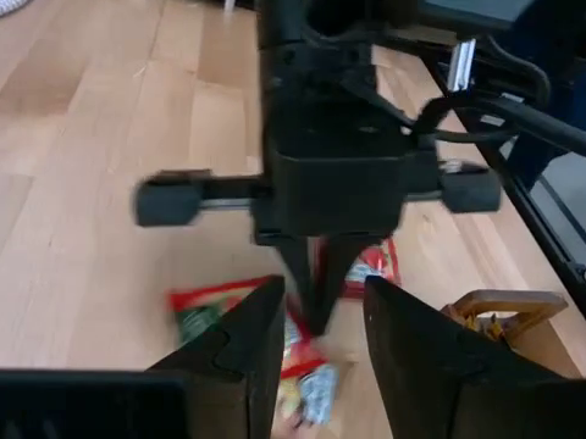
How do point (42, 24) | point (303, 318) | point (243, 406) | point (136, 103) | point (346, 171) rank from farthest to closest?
point (42, 24)
point (136, 103)
point (303, 318)
point (346, 171)
point (243, 406)

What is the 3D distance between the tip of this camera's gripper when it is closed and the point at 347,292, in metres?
0.16

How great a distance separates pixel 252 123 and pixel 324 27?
0.22 m

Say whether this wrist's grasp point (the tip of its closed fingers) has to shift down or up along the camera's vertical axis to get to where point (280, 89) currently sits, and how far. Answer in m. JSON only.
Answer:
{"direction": "up", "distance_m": 0.076}

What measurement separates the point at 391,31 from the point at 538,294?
182mm

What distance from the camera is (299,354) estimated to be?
0.22 meters

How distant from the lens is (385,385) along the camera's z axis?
8.7 cm

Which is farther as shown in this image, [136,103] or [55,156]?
[136,103]

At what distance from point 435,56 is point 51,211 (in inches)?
22.37

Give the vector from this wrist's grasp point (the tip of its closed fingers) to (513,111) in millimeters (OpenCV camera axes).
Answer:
(69, -58, 30)

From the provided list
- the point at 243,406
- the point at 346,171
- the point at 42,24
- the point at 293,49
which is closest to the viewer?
the point at 243,406

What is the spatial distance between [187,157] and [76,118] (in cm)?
8.8

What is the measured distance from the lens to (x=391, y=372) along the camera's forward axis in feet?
0.27

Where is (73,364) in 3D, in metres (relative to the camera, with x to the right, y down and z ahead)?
(-0.106, 0.070, 0.186)

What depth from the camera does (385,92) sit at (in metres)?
0.50

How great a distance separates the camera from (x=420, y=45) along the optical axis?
1.987 ft

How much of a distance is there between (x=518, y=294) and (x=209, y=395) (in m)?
0.23

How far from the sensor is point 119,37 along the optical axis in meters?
0.39

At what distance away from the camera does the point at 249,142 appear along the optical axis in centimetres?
34.4

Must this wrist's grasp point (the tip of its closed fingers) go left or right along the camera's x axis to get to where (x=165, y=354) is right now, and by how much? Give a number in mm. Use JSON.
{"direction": "left", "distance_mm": 74}

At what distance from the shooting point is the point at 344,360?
0.766 feet

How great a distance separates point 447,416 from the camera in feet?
0.20

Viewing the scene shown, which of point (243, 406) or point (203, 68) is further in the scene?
point (203, 68)

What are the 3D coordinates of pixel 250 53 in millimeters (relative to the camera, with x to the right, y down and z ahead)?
(-49, -191, 452)

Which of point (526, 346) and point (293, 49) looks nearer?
point (293, 49)

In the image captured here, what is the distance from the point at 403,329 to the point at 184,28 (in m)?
0.46

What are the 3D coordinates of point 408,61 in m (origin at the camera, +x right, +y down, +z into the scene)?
(0.170, -0.234, 0.589)
